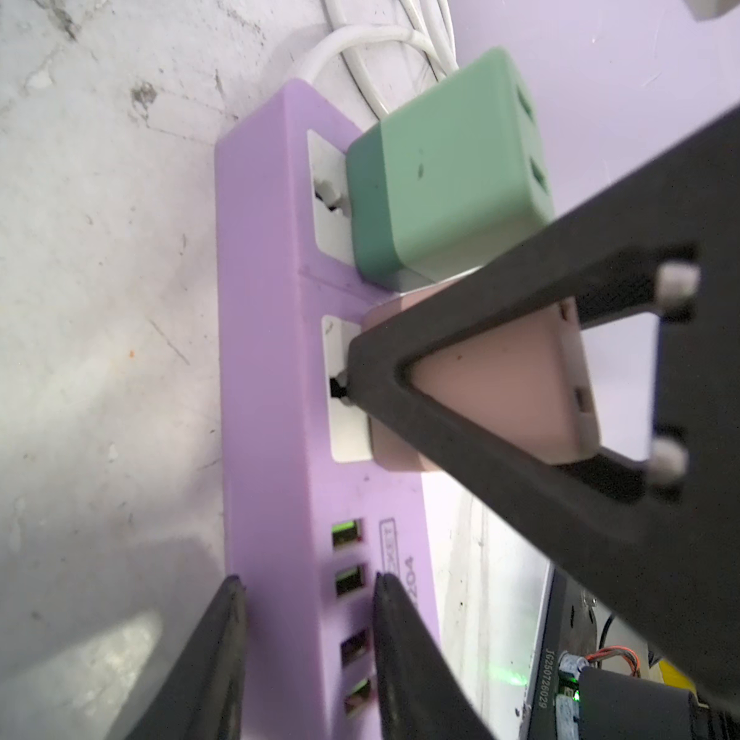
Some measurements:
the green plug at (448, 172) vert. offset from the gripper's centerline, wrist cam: up by 0.082m
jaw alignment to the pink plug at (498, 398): right by 0.039m, up by 0.043m
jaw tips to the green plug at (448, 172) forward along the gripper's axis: 0.041m
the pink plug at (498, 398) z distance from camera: 0.086m
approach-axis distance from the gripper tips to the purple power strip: 0.024m
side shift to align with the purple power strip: left by 0.008m
